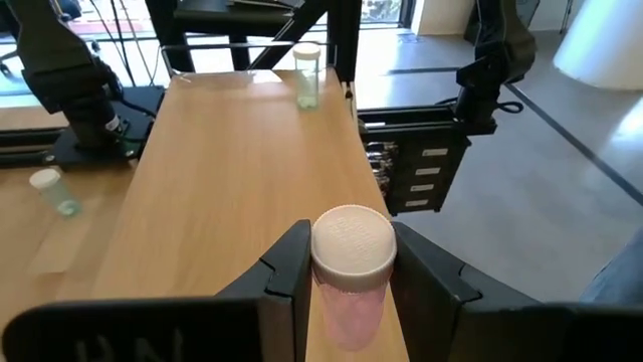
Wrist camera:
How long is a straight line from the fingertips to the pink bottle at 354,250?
About 1 centimeter

